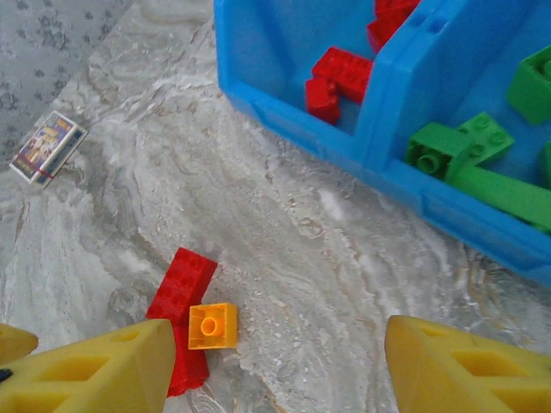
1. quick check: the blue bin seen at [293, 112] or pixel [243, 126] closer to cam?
The blue bin seen at [293, 112]
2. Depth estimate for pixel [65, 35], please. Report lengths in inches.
Around 19.7 inches
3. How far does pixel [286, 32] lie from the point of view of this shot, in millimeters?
Around 296 millimeters
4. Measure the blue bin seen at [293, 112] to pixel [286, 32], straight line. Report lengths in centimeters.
Around 9.2 centimeters
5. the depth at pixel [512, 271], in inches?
Around 8.7 inches
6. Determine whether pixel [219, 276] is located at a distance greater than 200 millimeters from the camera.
Yes
